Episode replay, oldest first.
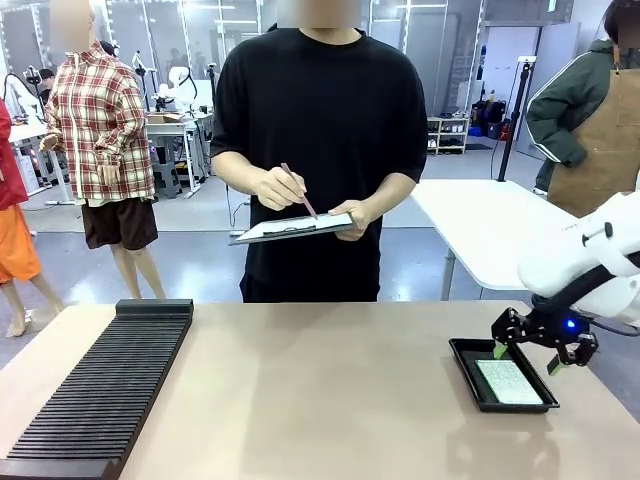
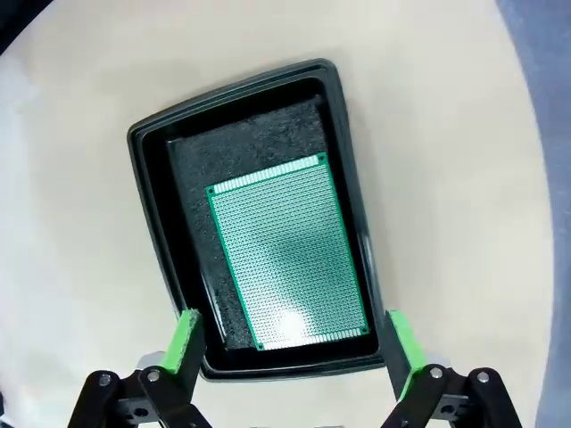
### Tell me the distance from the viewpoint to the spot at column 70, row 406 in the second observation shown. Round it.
32 centimeters

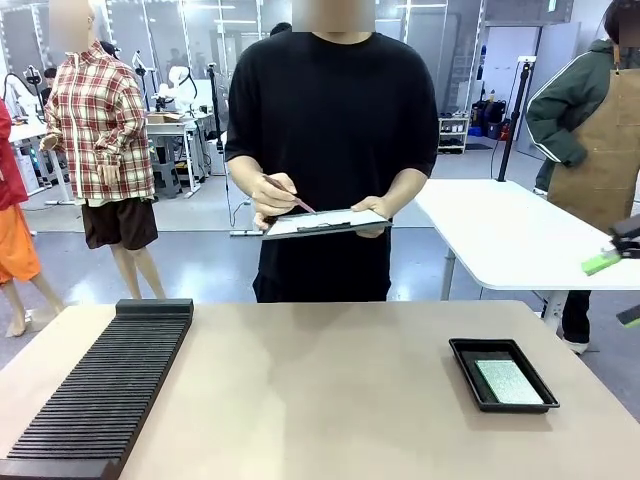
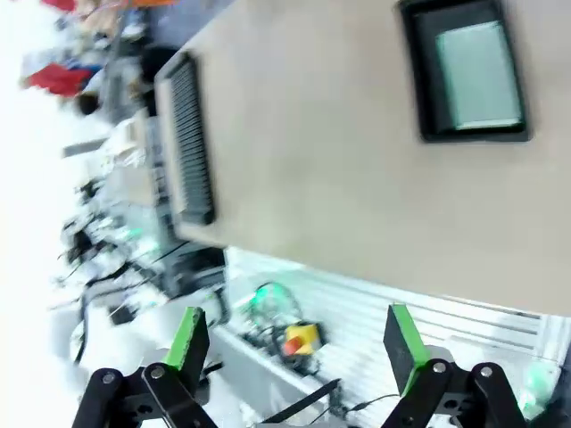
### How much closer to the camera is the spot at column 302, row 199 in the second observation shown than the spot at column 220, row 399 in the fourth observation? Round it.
290 centimeters

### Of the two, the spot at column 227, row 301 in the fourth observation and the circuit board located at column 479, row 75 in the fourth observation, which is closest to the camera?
the circuit board located at column 479, row 75 in the fourth observation

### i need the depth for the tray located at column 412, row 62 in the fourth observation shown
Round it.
34 centimeters

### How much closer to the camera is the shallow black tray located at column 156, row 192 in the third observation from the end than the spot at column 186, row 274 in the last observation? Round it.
219 centimeters

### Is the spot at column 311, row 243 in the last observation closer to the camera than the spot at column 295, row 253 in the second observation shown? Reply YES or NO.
NO

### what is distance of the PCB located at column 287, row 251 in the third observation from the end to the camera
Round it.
20 centimeters

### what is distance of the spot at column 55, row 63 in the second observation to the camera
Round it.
23 centimeters

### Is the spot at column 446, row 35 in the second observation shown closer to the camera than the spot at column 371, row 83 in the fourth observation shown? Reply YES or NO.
YES

